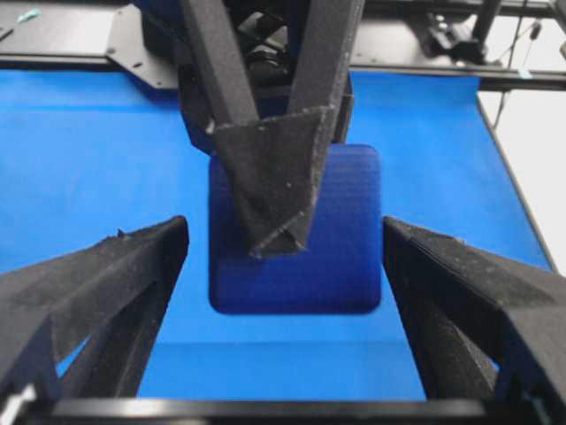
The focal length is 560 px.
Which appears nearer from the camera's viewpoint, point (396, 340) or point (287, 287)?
point (287, 287)

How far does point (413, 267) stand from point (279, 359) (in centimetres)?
30.0

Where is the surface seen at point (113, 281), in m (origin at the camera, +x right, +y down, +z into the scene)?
(-0.032, 0.015, 0.113)

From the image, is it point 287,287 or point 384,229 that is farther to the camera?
point 384,229

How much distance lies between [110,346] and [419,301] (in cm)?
7.5

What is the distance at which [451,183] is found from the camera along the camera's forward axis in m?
0.55

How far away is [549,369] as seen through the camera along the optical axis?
8.4 centimetres

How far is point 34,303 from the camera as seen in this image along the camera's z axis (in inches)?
3.74

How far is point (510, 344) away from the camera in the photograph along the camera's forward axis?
88 mm

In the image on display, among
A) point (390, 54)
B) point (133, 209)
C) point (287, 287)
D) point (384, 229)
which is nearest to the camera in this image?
point (287, 287)

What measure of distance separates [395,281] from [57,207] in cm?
40.6

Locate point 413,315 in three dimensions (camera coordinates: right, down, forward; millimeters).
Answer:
(34, 26, 137)

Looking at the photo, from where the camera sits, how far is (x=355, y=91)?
61.3 cm

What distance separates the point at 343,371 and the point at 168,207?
0.677 ft

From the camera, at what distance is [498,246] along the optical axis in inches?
19.65

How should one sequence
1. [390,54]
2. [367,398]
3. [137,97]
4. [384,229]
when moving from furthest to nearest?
1. [390,54]
2. [137,97]
3. [367,398]
4. [384,229]

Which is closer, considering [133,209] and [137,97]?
[133,209]

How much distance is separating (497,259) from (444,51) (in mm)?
630

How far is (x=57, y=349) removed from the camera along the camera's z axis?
92mm

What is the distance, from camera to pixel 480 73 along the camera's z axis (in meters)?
0.64

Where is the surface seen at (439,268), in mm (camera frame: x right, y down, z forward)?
(34, 12, 116)

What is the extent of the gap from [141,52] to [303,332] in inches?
13.88

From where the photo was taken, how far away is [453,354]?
128 mm
